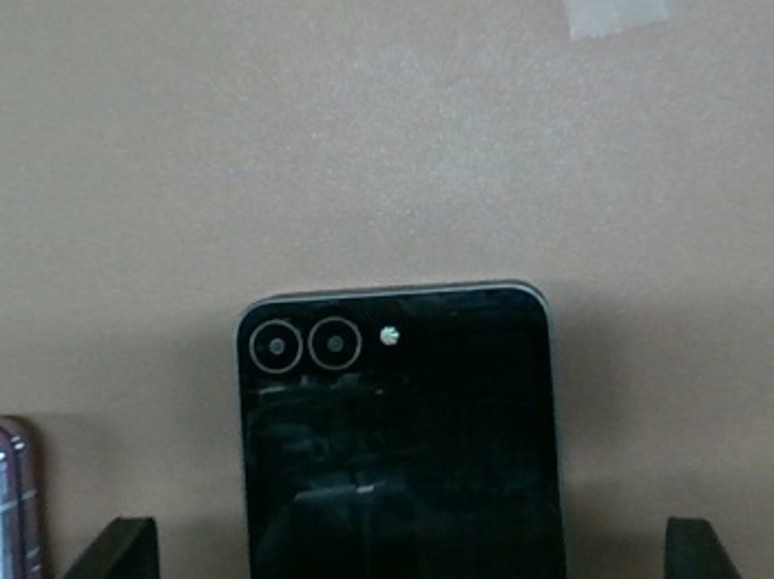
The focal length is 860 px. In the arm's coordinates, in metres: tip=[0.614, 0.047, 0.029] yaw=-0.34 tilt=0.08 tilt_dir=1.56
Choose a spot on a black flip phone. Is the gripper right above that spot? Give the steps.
Black flip phone: at (394, 405)
Where the gripper would land: (420, 507)
Error right in the picture ≈ -0.005 m
Error up in the picture ≈ 0.021 m
Picture right, in the arm's axes = (cos(yaw), sin(yaw)) = (cos(-0.34), sin(-0.34)) = (0.943, -0.333)
Picture up, in the arm's axes = (-sin(yaw), cos(yaw)) = (0.333, 0.943)
Move = error right × picture right + error up × picture up = -0.005 × (0.943, -0.333) + 0.021 × (0.333, 0.943) = (0.002, 0.021) m
Goal = tip + move = (0.614, 0.047) + (0.002, 0.021) = (0.616, 0.068) m
Length of the move = √(0.002² + 0.021²) = 0.021 m
Lined up (within 0.02 m)? 0.021 ≥ 0.02, so no
